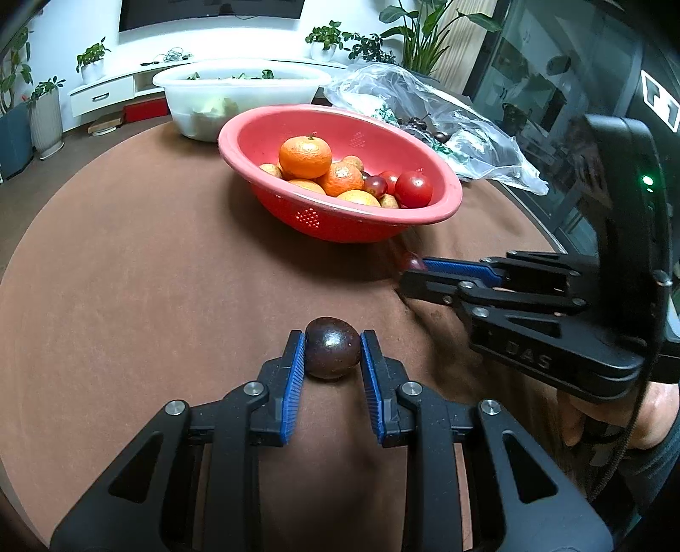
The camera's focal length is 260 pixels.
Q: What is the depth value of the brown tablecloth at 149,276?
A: Its depth is about 13.7 centimeters.
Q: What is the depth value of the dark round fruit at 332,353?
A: Its depth is about 10.7 centimeters.
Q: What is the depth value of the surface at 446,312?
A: Its depth is about 17.2 centimeters.
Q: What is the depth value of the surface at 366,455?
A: Its depth is about 10.4 centimeters.
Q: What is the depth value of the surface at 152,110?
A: Its depth is about 125.9 centimeters.
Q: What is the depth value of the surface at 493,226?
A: Its depth is about 28.1 centimeters.
